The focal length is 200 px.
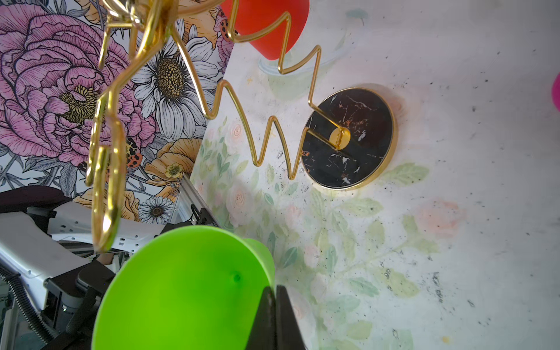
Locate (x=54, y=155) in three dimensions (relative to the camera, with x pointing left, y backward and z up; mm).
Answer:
(578, -516, 75)

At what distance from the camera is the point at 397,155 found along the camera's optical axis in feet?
0.906

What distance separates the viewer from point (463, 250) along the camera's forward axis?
22.2 centimetres

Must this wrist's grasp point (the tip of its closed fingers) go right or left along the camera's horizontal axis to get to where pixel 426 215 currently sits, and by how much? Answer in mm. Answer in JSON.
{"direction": "right", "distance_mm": 194}

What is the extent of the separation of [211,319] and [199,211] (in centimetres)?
53.5

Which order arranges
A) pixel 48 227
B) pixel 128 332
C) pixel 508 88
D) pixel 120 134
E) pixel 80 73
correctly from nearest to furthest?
pixel 120 134, pixel 128 332, pixel 508 88, pixel 48 227, pixel 80 73

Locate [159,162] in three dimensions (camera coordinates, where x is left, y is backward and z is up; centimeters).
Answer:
(40.1, -68.1, 7.5)

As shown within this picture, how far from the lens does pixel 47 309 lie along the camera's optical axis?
0.855 feet

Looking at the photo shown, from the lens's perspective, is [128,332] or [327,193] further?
[327,193]

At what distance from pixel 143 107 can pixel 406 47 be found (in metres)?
0.658

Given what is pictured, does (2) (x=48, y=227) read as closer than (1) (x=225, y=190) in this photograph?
Yes

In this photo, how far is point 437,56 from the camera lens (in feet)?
0.847

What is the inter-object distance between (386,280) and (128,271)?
296 mm

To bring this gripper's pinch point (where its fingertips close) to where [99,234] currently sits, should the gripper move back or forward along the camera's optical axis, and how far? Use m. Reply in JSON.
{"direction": "back", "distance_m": 0.024}

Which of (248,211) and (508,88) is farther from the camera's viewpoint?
(248,211)

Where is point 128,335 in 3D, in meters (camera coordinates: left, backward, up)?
(0.073, -0.097, -0.070)

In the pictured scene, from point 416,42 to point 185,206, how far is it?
717 millimetres

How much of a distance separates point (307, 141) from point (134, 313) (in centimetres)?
31.9

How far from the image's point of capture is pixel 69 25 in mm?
441

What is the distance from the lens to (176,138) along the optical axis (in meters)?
0.683

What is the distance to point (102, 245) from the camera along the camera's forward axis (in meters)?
0.069

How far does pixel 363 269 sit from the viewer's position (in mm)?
291

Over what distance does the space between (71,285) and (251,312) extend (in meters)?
0.279

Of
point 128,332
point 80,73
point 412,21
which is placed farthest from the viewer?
point 80,73

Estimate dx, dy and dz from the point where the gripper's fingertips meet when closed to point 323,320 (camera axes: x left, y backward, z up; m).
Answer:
(-0.081, -0.229, -0.159)

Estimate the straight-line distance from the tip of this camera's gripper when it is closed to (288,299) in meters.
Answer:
0.014

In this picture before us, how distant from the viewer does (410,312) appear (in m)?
0.248
